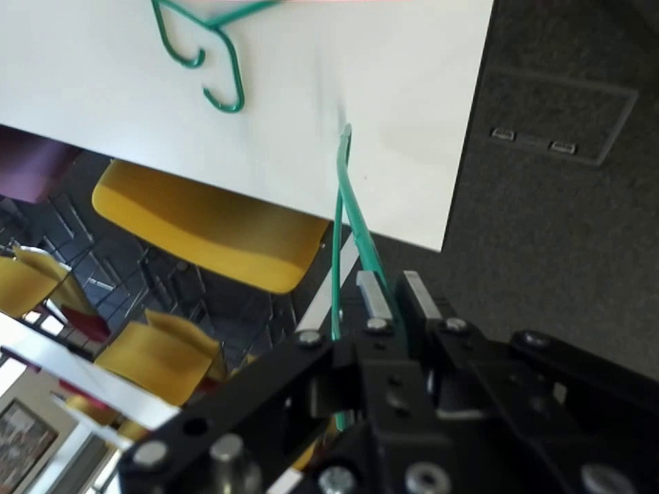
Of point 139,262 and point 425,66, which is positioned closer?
point 425,66

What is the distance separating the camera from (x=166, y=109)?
64.0 centimetres

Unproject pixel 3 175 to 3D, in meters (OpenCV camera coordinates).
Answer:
(-0.758, -0.167, 1.043)

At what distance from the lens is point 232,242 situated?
2.897 ft

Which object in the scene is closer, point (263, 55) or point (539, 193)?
point (263, 55)

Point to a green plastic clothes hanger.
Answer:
(353, 209)

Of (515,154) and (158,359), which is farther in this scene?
(158,359)

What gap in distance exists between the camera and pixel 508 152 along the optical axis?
1.329 meters

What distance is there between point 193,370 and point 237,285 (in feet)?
2.093

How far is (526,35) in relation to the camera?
1.101 metres

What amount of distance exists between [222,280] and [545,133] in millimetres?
1832

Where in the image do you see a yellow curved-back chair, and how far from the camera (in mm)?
[207, 219], 912 mm

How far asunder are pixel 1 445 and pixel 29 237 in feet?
7.043

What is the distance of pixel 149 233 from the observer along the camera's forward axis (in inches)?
35.69

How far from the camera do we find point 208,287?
272.2 centimetres

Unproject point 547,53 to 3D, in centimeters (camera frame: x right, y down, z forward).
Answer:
(49.5, -44.1, 111.1)

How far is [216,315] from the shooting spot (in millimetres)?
2965

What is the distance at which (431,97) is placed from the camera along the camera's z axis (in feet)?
1.536

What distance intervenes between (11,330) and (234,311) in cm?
121.4
